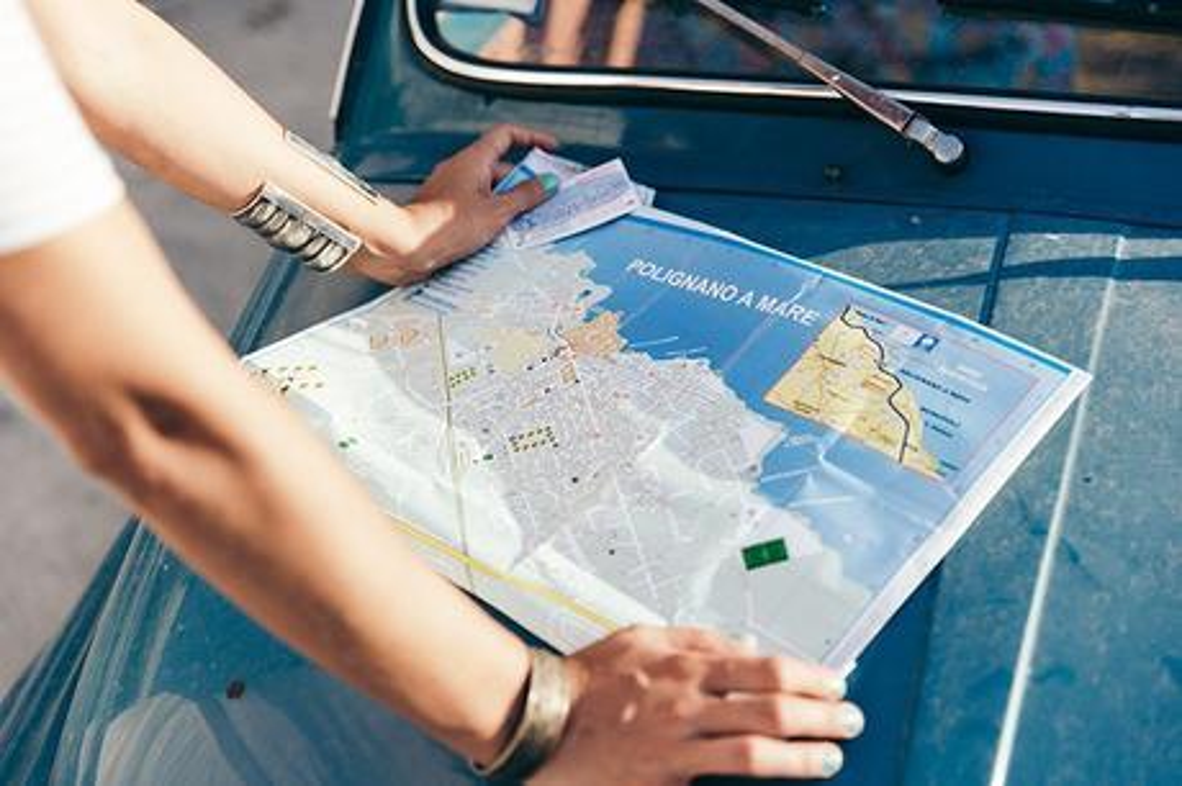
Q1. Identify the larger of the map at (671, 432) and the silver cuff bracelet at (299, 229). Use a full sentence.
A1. The larger object between the map at (671, 432) and the silver cuff bracelet at (299, 229) turns out to be the map.

